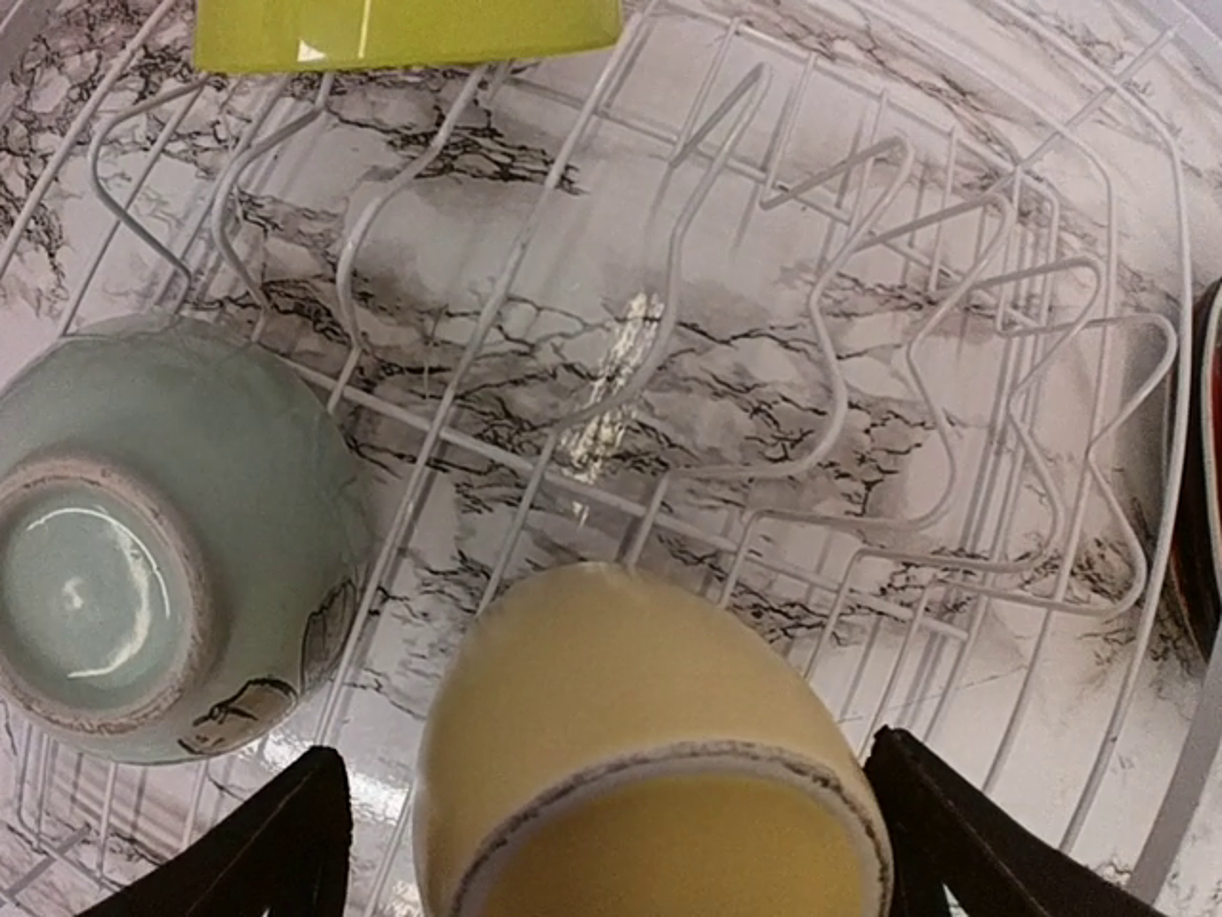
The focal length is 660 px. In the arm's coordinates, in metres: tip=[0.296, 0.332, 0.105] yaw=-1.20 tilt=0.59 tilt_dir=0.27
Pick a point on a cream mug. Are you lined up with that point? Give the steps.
Cream mug: at (631, 763)
Spot straight below the gripper: (602, 787)
Gap right in the picture ≈ 0.001 m
Gap up in the picture ≈ 0.016 m
Picture right, in the arm's axes = (cos(yaw), sin(yaw)) = (cos(-1.20), sin(-1.20)) = (0.362, -0.932)
Picture up, in the arm's axes = (-sin(yaw), cos(yaw)) = (0.932, 0.362)
Move = gap right × picture right + gap up × picture up = 0.001 × (0.362, -0.932) + 0.016 × (0.932, 0.362) = (0.015, 0.005) m
New position = tip + move = (0.296, 0.332) + (0.015, 0.005) = (0.311, 0.337) m
Length of the move = √(0.015² + 0.005²) = 0.016 m
Lined up (within 0.02 m)? 0.016 < 0.02, so yes
